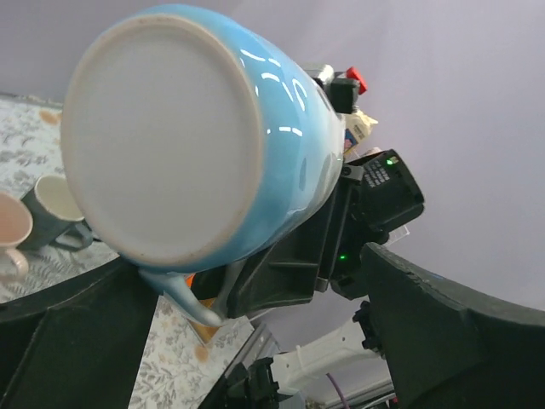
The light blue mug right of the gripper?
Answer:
No.
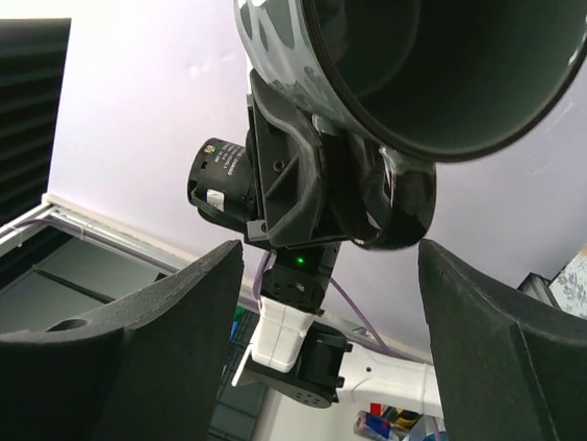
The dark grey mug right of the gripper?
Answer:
Yes.
